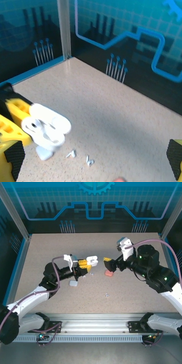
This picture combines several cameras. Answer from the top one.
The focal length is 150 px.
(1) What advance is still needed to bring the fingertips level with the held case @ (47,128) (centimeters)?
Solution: 8.8 centimeters
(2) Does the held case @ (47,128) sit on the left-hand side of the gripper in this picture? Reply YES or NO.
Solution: YES
